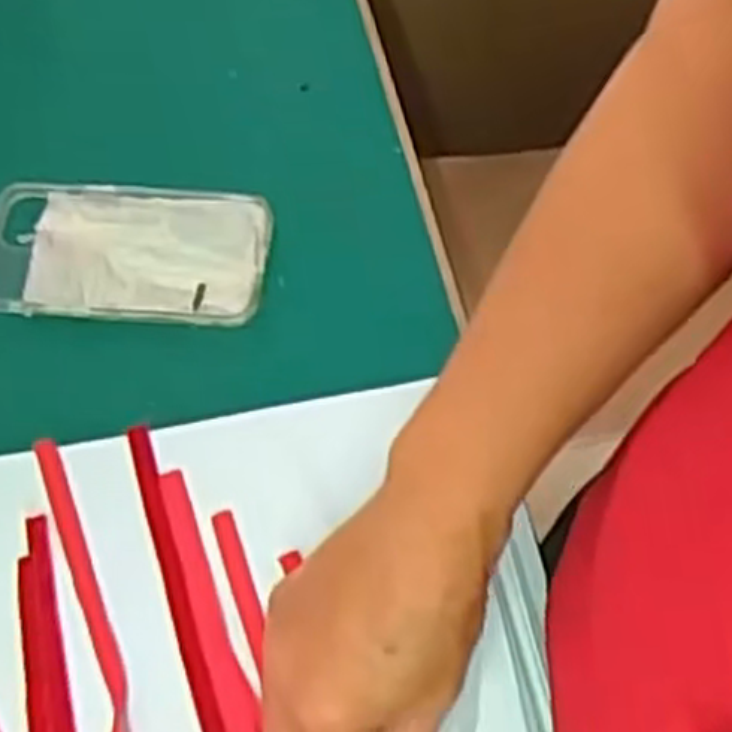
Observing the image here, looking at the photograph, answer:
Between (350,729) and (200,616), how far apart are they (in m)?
0.11

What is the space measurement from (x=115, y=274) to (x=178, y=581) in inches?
7.14

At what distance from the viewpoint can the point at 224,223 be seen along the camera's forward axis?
0.60 metres

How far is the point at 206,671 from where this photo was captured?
1.554 ft

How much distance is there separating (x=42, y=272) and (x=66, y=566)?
17.2 centimetres

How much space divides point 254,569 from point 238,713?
58mm

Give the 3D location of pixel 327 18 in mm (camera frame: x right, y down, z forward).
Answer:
(-21, -195, 639)

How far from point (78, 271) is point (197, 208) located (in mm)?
70

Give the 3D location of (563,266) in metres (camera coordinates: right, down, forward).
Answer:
(0.063, -0.032, 0.365)

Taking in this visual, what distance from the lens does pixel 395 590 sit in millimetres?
396

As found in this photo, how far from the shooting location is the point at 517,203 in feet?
2.78

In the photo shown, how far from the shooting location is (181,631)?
0.48 meters

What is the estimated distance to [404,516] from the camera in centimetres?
39.6

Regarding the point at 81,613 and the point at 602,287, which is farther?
the point at 81,613

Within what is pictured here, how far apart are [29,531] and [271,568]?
0.11 m

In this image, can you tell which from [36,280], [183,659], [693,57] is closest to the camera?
[693,57]

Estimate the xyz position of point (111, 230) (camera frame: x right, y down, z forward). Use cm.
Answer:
(-13.5, -7.2, 61.0)

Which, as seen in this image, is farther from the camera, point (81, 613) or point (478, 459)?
point (81, 613)

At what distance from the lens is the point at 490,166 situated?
826mm

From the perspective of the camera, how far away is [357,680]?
39.3 centimetres

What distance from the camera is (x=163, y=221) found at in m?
0.61

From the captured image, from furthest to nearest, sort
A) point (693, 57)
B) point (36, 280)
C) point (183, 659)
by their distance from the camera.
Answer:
point (36, 280) > point (183, 659) > point (693, 57)
